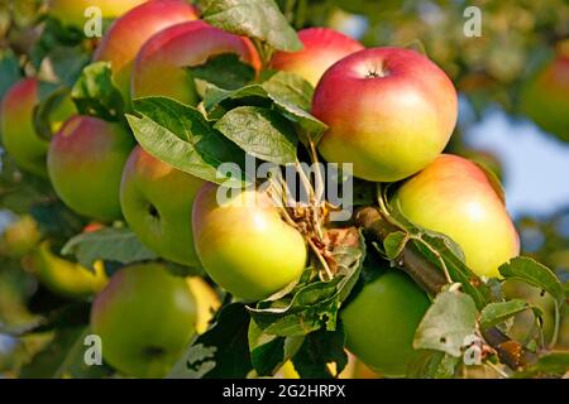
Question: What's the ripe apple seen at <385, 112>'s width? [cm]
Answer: roughly 7.5 centimetres

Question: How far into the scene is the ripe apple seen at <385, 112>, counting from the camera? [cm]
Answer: roughly 88.9 centimetres

